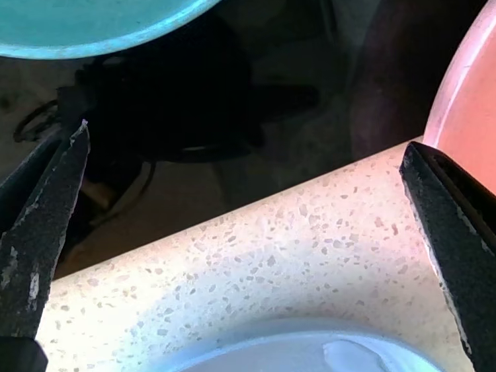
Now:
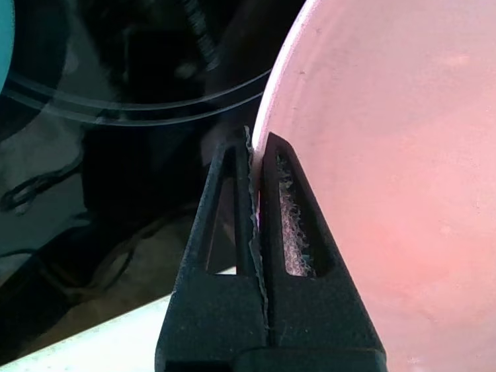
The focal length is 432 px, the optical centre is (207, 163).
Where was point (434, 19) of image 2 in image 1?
out of view
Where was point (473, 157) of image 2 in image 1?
out of view
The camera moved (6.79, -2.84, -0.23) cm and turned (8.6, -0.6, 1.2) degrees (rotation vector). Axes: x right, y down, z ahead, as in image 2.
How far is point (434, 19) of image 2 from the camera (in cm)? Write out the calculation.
Match in image 1: out of view, so can't triangulate
Depth by eye ≈ 14.8 cm
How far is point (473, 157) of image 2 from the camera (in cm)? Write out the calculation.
Match in image 1: out of view, so can't triangulate
Depth by eye ≈ 18.0 cm
